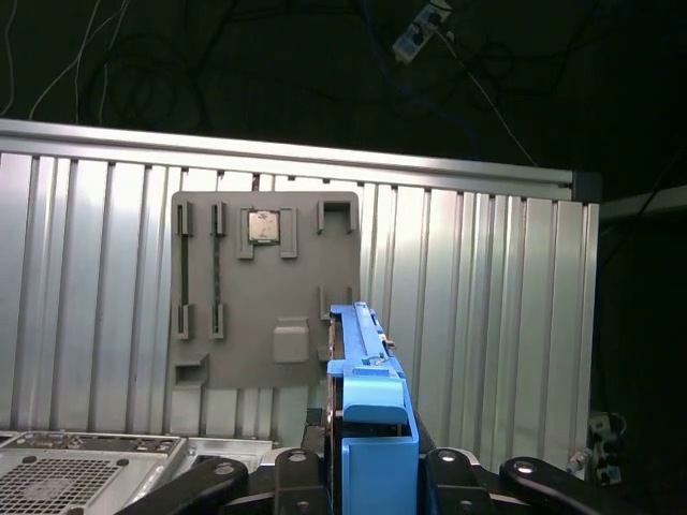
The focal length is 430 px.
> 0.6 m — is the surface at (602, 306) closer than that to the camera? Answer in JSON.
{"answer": false}
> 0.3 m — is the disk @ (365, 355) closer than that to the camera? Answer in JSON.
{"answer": true}
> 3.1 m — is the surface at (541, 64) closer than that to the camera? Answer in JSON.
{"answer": true}
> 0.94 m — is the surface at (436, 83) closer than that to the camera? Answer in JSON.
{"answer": false}
